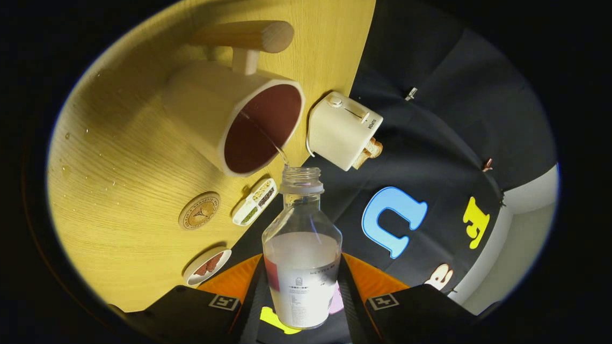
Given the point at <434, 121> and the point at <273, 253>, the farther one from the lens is the point at <434, 121>.
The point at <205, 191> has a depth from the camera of 9.8 inches.
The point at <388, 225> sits 26.3 inches from the camera.
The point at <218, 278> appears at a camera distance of 3.3 inches.
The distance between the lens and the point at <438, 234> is 25.1 inches.
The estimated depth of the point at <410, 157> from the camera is 30.5 inches.
